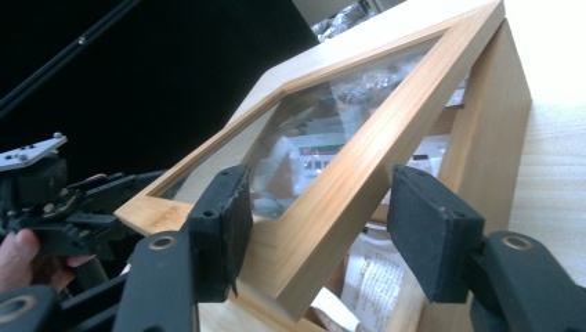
pixel (574, 172) or pixel (408, 90) nearer to camera

pixel (408, 90)

What's the camera's distance to pixel (83, 47), in meters?

1.01

Let me know the depth of pixel (488, 180). (Unit: meters)

0.17

depth of pixel (116, 105)
(Unit: meters)

1.05

What is the distance between the camera and pixel (371, 305), in meters?

0.17

How far back from the lens is pixel (494, 228), in meters?

0.17

